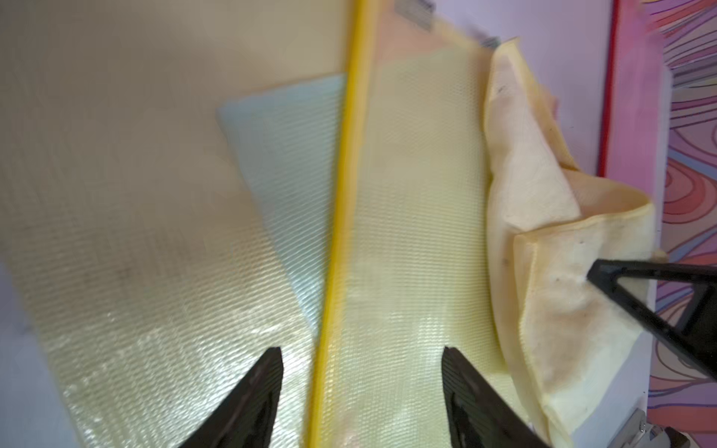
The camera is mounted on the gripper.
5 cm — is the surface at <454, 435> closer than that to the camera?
no
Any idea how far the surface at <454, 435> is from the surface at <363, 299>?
9.3 cm
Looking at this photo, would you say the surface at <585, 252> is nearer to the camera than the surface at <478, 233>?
yes
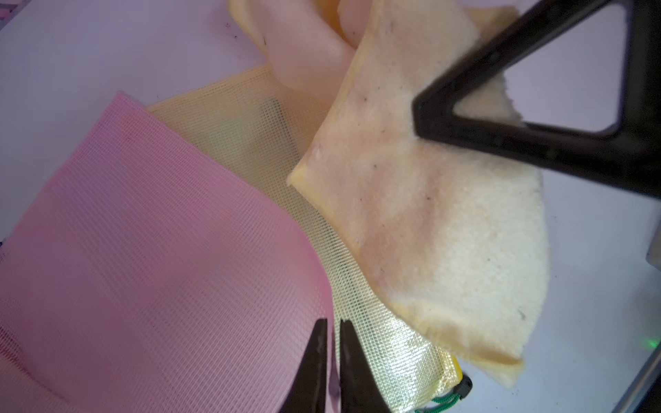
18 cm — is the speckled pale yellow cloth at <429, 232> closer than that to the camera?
yes
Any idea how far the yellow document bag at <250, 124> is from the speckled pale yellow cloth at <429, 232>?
19.9 cm
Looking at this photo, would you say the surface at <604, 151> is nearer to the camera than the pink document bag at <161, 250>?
yes
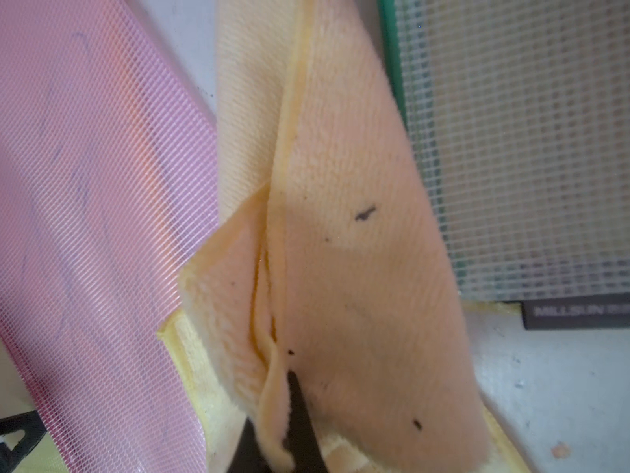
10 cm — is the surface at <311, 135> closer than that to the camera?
yes
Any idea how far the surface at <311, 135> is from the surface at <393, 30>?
5.0 cm
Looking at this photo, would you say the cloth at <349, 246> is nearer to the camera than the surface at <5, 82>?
yes
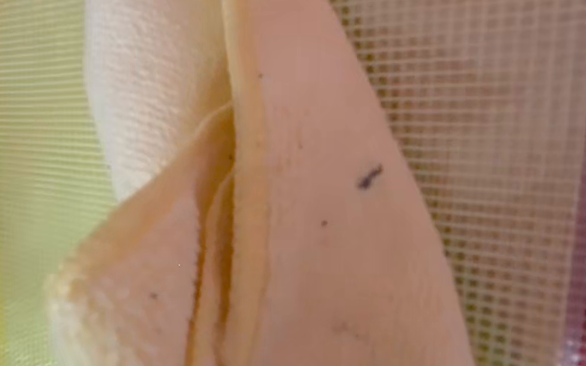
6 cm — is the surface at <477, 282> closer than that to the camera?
no
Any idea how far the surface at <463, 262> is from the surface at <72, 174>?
15.3 cm
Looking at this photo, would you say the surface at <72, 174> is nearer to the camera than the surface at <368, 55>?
no
